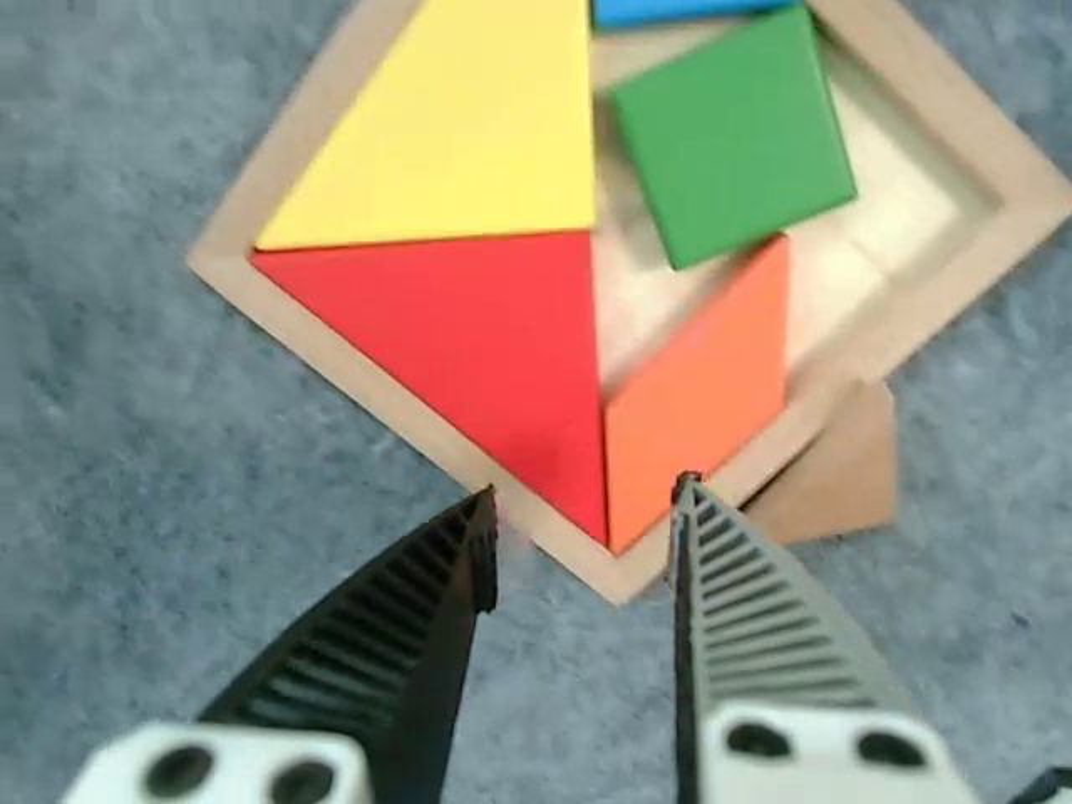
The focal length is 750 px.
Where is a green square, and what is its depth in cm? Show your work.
Pixel: (731, 133)
Opposite edges: (705, 46), (776, 232)
Size in pixels = √((776 - 705)² + (232 - 46)²) = 199 px
Real size ≈ 3.5 cm
Distance = focal length · real size / size in pixels = 750 · 3.5 / 199 = 13.2 cm
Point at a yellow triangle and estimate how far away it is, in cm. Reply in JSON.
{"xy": [463, 141], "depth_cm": 14.1}
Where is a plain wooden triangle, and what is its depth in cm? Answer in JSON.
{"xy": [840, 489], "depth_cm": 15.8}
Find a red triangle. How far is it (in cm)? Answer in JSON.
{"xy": [481, 325], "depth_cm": 15.2}
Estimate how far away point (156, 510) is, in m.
0.187
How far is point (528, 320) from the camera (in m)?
0.151
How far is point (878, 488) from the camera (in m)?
0.158
